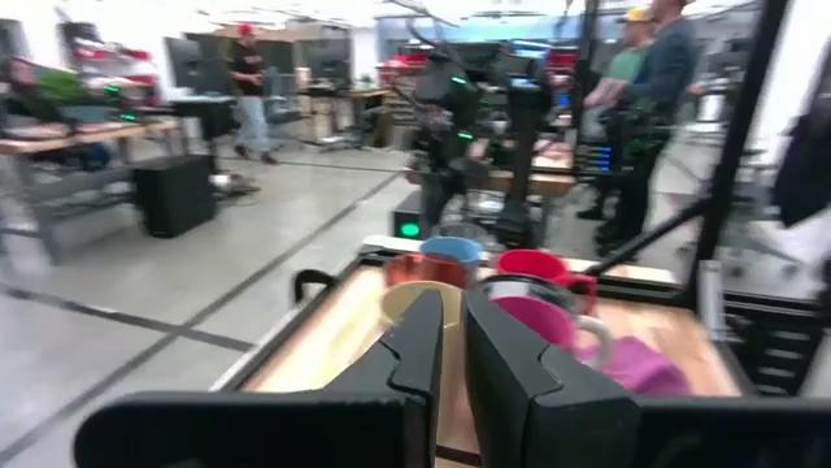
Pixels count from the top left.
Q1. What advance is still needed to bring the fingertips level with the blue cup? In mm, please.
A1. 389

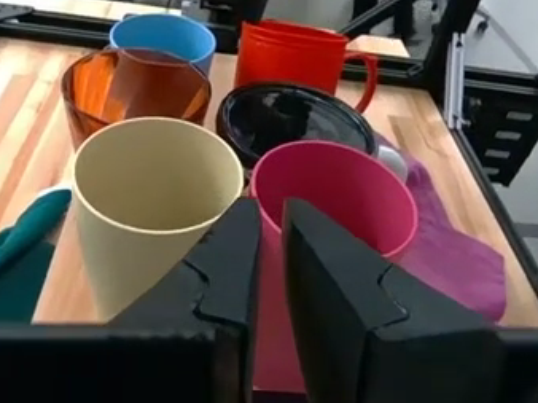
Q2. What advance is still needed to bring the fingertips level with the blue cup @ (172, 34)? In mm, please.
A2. 307

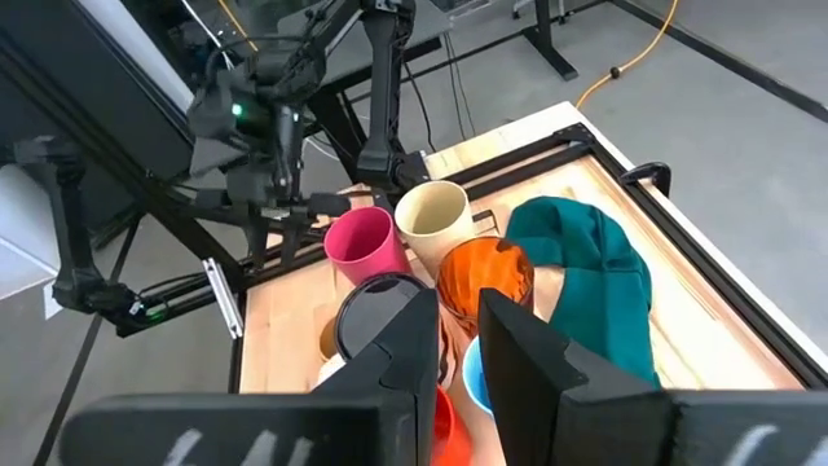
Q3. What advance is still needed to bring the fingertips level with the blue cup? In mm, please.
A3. 173

